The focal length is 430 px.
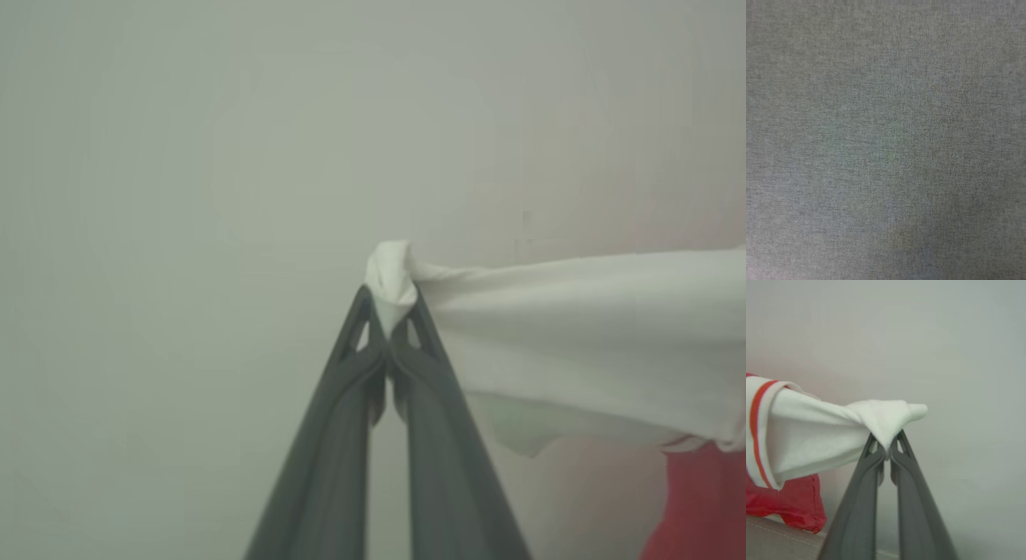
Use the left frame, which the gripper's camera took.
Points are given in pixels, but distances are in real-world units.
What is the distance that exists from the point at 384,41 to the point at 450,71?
5.7 cm

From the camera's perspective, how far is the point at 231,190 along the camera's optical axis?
1.101 feet

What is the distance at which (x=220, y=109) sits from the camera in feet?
1.044

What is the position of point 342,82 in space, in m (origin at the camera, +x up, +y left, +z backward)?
(0.149, 0.023, -0.319)

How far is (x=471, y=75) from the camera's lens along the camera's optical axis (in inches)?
13.04

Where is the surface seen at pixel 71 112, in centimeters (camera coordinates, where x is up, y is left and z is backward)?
(12.1, 21.8, -31.5)

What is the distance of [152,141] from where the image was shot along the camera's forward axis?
0.321 metres

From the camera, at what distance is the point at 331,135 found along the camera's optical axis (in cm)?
32.7

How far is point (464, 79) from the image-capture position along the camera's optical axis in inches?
13.10

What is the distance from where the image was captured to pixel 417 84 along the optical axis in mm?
332

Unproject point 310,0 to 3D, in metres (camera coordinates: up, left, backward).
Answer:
(0.208, 0.046, -0.312)

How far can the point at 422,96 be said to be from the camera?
1.099 feet

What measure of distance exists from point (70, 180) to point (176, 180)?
0.252 ft

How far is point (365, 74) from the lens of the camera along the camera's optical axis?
0.324 metres

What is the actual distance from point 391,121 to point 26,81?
0.265 m

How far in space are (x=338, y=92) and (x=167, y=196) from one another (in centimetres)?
15.1
